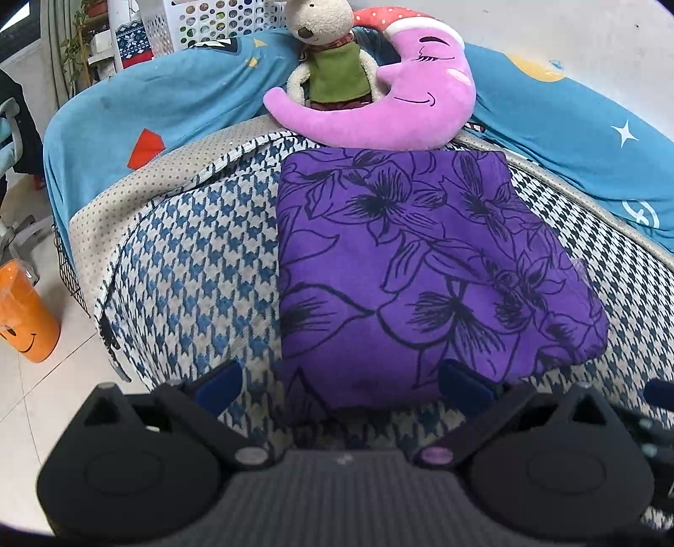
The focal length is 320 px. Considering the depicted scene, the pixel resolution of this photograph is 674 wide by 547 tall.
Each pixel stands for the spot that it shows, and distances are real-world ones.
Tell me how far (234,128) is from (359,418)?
40.3 centimetres

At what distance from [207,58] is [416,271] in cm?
39.6

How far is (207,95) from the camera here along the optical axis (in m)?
0.34

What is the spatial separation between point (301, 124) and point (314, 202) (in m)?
0.22

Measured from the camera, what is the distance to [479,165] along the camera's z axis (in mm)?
301

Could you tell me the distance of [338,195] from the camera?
0.797 ft

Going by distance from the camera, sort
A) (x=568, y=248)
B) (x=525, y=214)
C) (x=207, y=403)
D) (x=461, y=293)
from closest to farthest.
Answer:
(x=207, y=403) → (x=461, y=293) → (x=525, y=214) → (x=568, y=248)

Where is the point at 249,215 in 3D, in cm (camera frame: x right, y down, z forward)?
(-9.8, -7.6, 30.1)

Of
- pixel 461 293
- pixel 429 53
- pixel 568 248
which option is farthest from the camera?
pixel 429 53

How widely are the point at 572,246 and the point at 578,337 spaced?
0.18 meters

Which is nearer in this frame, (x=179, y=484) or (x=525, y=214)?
(x=179, y=484)

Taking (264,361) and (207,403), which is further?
(264,361)

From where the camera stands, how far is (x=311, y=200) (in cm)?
24.0

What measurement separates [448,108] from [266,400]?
1.298ft

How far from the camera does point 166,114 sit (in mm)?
312

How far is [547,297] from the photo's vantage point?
0.717ft

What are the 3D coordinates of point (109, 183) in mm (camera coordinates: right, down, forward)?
(-294, -133, 291)

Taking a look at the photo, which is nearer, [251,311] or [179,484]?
[179,484]

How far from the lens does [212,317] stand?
0.766ft

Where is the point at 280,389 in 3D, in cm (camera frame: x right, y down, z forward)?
(-4.4, 6.7, 20.2)

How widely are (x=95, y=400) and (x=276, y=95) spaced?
1.482ft

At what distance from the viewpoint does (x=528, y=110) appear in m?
0.39

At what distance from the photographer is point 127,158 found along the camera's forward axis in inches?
11.71
